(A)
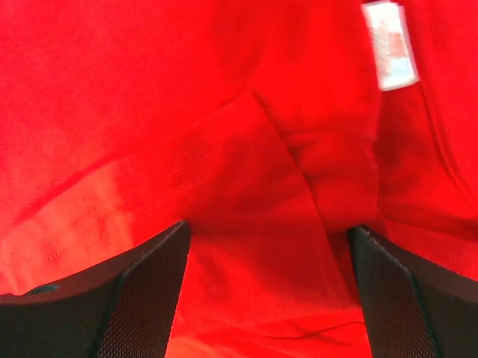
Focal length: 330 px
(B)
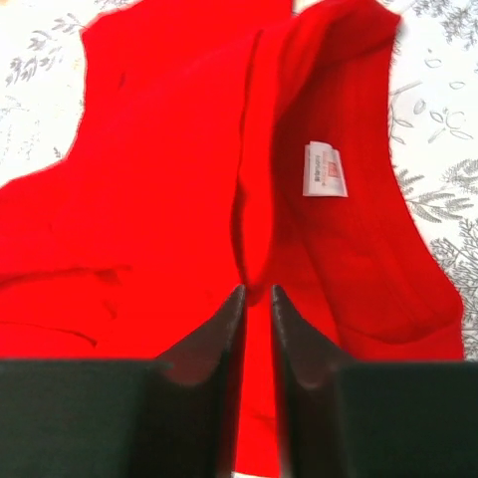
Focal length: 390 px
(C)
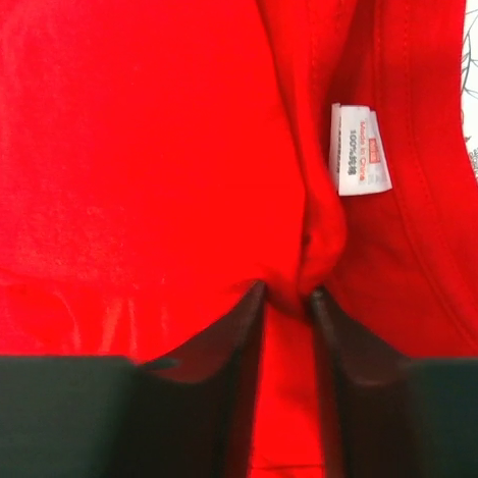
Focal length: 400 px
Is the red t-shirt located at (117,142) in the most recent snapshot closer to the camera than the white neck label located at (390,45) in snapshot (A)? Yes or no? no
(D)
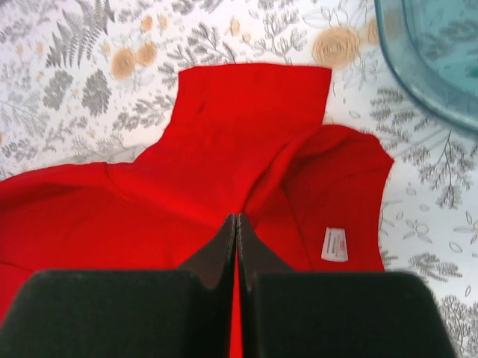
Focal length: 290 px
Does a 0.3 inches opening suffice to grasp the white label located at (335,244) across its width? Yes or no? no
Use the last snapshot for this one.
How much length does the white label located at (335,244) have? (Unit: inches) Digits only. 1.0
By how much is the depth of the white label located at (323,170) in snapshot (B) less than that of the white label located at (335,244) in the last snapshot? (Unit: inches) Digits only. 1.8
